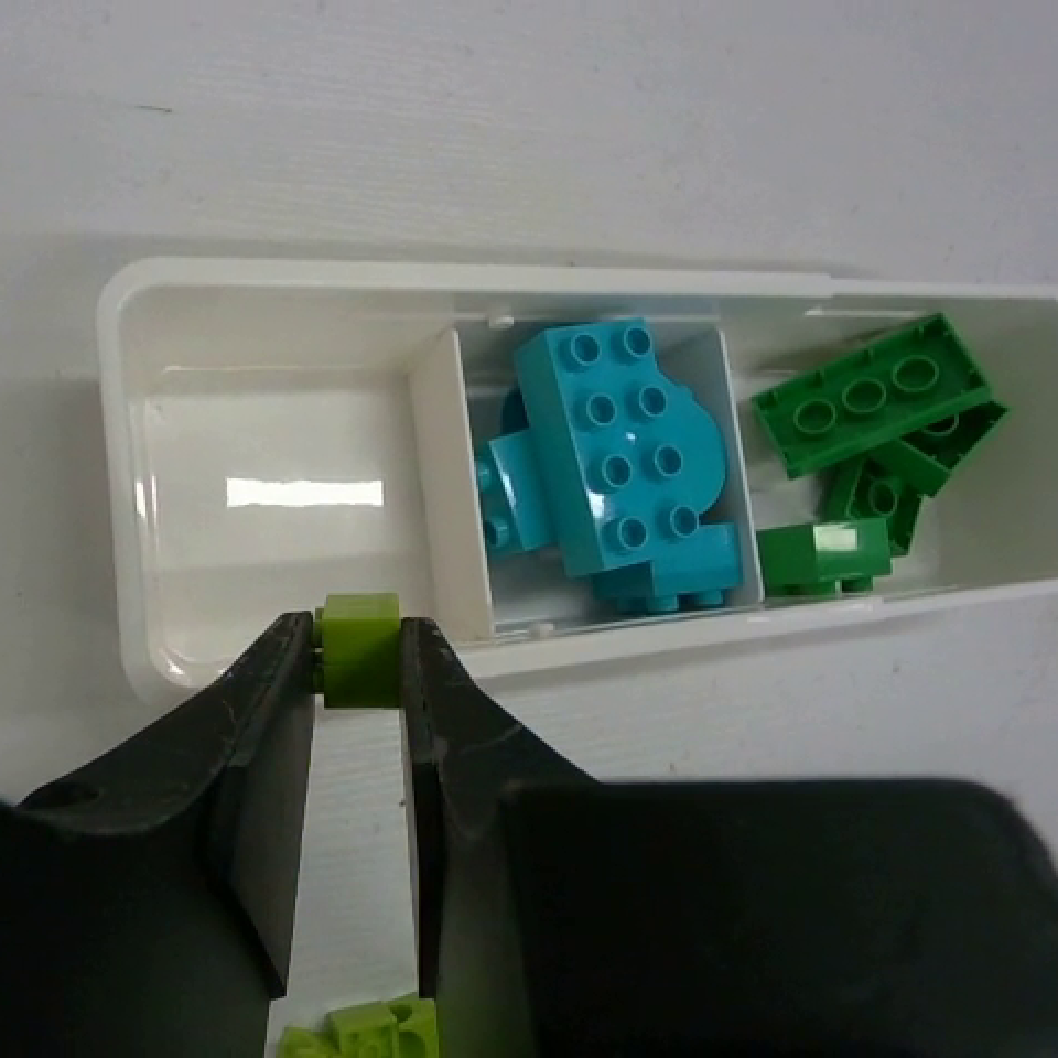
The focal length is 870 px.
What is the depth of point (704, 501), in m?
0.251
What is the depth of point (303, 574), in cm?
24.6
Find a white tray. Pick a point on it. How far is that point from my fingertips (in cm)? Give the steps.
Where the fingertips would meet: at (370, 635), depth ≈ 14.9 cm
White tray: at (298, 406), depth ≈ 25.1 cm
Forward = object depth - fingertip depth = 25.1 - 14.9 = 10.2 cm
Right of the fingertips ≈ -2.5 cm
Down from the fingertips ≈ -5.5 cm
Straight-line distance = √(forward² + right² + down²) = √(10.2² + (-2.5)² + (-5.5)²) = 11.9 cm
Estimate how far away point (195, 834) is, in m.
0.062
